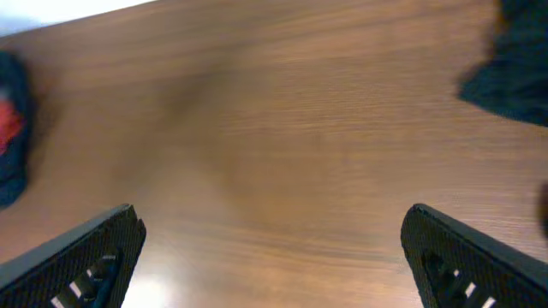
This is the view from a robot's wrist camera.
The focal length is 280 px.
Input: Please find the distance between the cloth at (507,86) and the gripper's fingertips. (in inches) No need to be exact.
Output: 14 in
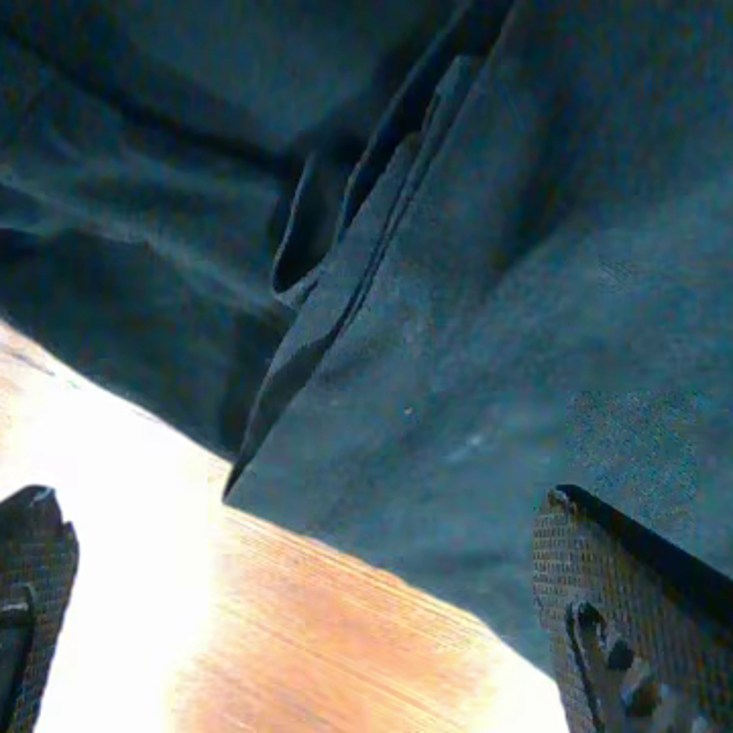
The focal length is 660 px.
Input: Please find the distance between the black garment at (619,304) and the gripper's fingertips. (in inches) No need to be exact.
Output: 3 in
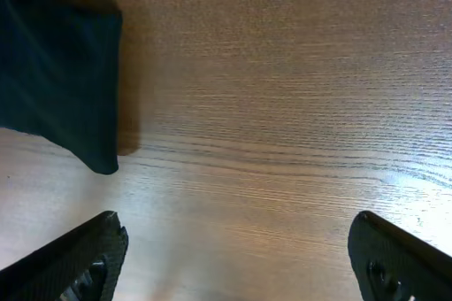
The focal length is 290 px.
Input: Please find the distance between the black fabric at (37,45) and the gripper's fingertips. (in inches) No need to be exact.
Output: 10 in
